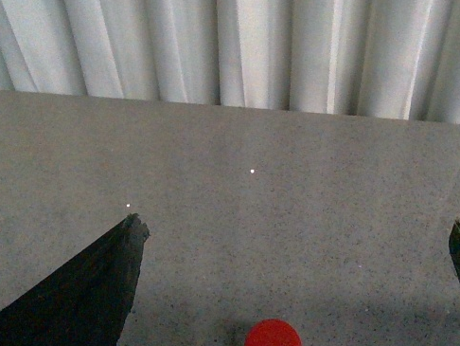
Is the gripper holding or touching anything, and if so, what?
The gripper doesn't appear to be holding or touching anything.
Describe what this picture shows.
A round red object sits at the bottom edge of a speckled grey-brown surface, with black gripper fingers on either side and a pale pleated curtain behind.
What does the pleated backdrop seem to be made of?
Fabric, like a curtain
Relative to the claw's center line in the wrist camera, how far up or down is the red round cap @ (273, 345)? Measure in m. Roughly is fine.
down 0.16
